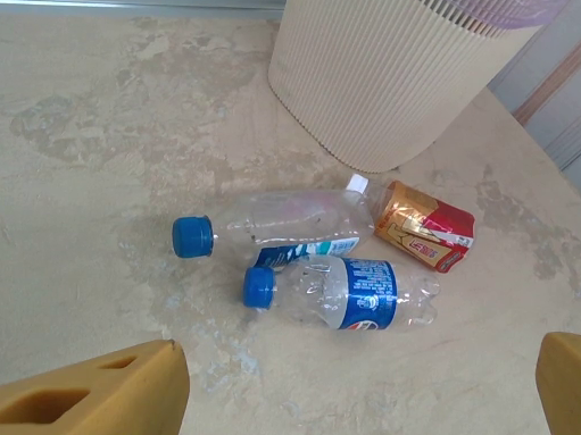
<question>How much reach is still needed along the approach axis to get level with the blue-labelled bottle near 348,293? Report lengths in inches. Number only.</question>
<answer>7.7</answer>
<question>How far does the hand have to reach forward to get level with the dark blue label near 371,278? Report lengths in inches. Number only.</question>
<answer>8.3</answer>
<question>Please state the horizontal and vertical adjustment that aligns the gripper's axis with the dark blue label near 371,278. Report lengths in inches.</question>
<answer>right 0.4; down 5.4</answer>
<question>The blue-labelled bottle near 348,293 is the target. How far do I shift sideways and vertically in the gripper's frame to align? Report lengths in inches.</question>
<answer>left 0.3; down 5.5</answer>
